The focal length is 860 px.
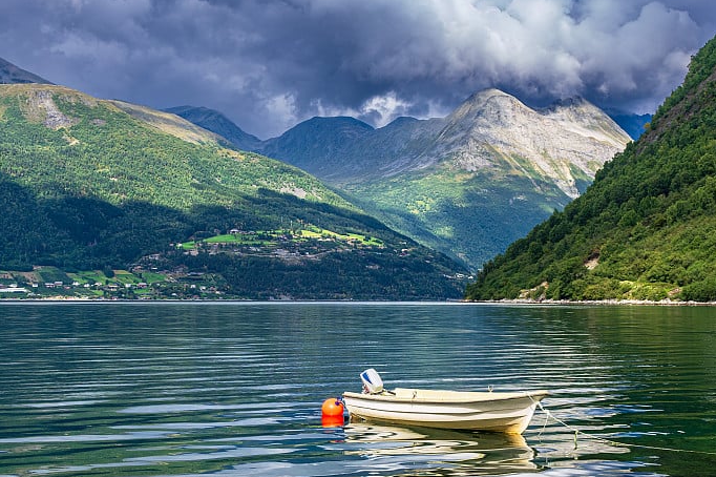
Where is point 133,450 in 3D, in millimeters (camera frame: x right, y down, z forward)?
(-10273, 9701, 39184)

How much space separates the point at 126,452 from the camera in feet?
127

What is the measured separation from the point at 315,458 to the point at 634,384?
3263 cm

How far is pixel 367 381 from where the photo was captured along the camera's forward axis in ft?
160

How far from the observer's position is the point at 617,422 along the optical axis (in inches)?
1814

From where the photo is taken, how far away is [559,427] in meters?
45.0

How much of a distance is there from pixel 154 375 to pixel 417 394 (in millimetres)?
30563

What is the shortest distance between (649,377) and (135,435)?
39.8 metres

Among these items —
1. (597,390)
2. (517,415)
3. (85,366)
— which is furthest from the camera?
(85,366)

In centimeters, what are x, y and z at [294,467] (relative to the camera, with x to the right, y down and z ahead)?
(-267, 960, 3611)

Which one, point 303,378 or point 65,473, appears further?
point 303,378

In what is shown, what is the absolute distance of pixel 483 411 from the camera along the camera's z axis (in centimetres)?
4160

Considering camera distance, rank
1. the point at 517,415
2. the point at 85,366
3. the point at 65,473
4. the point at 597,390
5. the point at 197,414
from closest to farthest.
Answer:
the point at 65,473
the point at 517,415
the point at 197,414
the point at 597,390
the point at 85,366

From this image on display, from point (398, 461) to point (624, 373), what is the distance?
122ft

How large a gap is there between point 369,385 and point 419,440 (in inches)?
277

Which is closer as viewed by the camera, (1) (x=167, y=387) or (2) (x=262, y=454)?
(2) (x=262, y=454)

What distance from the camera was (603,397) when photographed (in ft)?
183

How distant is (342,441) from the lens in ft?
138

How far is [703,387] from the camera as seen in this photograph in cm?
5919

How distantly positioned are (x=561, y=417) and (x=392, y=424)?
9.60m

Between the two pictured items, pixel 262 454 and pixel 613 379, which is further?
pixel 613 379

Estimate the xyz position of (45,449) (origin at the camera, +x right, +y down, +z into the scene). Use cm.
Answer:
(-1437, 969, 3923)

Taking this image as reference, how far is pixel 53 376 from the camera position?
69.0 m
